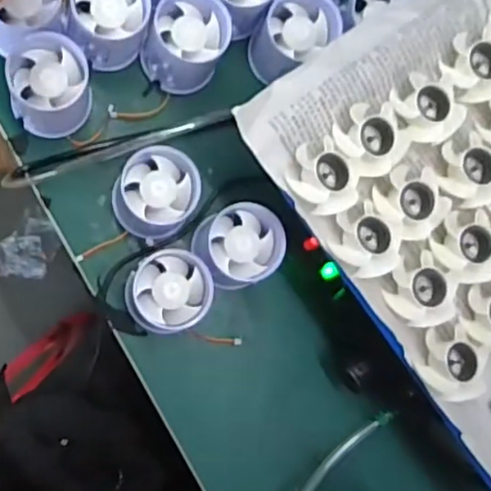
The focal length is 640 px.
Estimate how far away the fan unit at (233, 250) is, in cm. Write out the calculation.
Endpoints: (208, 269), (278, 218)
Real span ≈ 6.0 cm
Span in the image = √((278 − 208)² + (269 − 218)²) = 87 px
Depth = focal length × real span ÷ span in the image = 640 × 6.0 ÷ 87 = 44.1 cm
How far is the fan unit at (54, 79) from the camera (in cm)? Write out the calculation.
Endpoints: (50, 31), (50, 139)
Real span ≈ 7.3 cm
Span in the image = 139 − 31 = 108 px
Depth = focal length × real span ÷ span in the image = 640 × 7.3 ÷ 108 = 43.3 cm
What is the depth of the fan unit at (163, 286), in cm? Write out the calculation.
Endpoints: (124, 291), (214, 291)
Real span ≈ 6.2 cm
Span in the image = 214 − 124 = 90 px
Depth = focal length × real span ÷ span in the image = 640 × 6.2 ÷ 90 = 44.1 cm
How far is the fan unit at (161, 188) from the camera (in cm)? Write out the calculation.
Endpoints: (155, 145), (155, 244)
Real span ≈ 6.8 cm
Span in the image = 244 − 145 = 99 px
Depth = focal length × real span ÷ span in the image = 640 × 6.8 ÷ 99 = 44.0 cm
